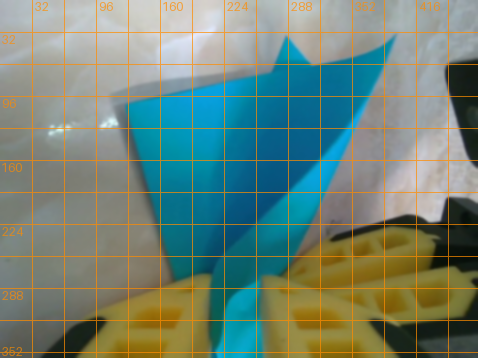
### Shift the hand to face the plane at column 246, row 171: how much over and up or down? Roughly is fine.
0.00 metres to the right, 0.04 metres up

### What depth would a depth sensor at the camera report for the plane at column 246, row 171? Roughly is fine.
around 0.09 metres

